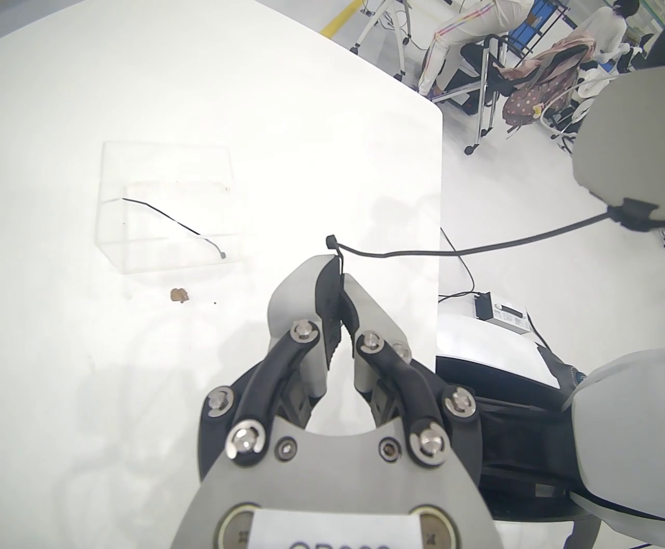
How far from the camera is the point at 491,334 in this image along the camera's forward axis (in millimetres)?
688

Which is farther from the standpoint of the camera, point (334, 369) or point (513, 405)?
point (513, 405)

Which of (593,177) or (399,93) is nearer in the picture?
(593,177)

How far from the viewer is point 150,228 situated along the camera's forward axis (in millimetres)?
206

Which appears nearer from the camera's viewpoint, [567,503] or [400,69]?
[567,503]

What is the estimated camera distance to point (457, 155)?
176.0cm

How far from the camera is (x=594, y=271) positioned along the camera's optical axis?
177.8 centimetres

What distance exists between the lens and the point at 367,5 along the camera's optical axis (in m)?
2.294

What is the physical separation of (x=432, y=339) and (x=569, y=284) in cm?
197.5

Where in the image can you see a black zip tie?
(331, 243)

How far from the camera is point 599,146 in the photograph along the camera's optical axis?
0.070m

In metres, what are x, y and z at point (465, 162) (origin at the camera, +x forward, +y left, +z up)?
(1.756, -0.915, 0.802)

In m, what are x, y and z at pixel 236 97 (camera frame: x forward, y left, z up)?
(0.306, 0.130, 0.225)

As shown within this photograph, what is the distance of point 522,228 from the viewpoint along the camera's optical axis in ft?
5.436

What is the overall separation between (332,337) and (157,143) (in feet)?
0.894

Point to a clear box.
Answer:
(167, 207)

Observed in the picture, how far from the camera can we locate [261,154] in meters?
0.283

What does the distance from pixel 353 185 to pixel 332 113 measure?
0.136 meters

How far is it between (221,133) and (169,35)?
199 millimetres
